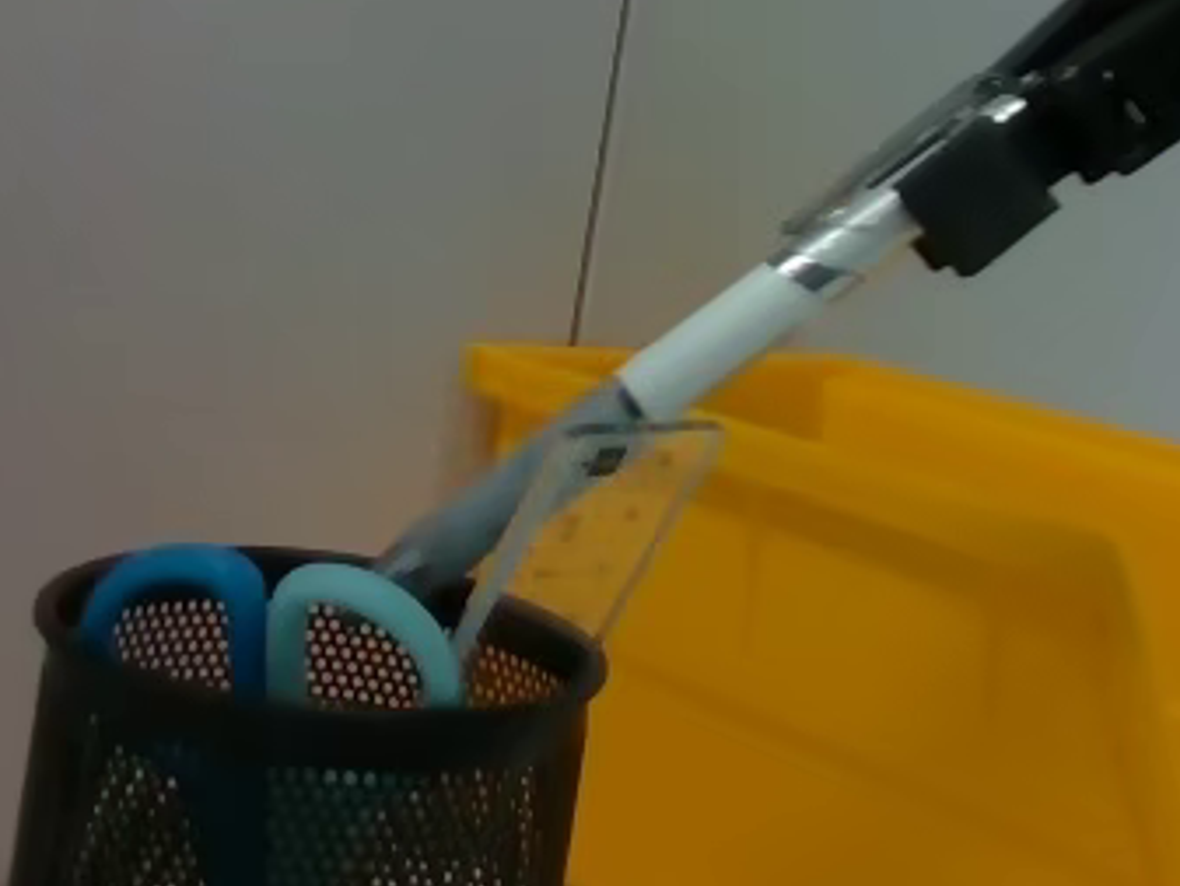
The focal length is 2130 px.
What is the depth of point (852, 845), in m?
0.431
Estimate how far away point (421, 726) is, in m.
0.277
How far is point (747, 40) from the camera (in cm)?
56.8
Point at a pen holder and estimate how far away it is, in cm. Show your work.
Location: (246, 870)
Opposite edges: (21, 800), (565, 856)
Size in pixels = sqrt((565 - 21)^2 + (856 - 800)^2) = 547 px
Real size ≈ 7.5 cm
Distance = focal length * real size / size in pixels = 2130 * 7.5 / 547 = 29.2 cm
